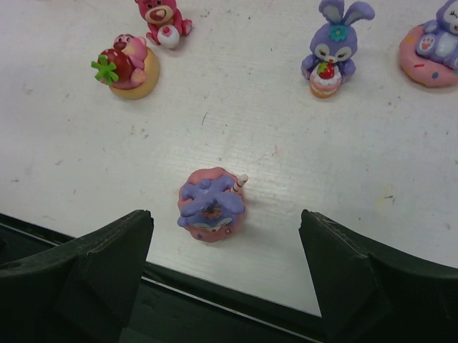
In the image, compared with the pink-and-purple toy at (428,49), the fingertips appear lower.
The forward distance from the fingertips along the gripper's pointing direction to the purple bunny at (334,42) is 13.5cm.
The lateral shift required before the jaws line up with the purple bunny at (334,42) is 8.6cm right.
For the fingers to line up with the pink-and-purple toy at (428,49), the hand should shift 16.7cm right.
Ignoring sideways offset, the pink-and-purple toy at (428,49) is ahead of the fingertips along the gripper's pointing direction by 14.1cm.
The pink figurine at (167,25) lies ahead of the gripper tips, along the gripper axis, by 21.3cm.
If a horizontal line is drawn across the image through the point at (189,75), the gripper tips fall below it.
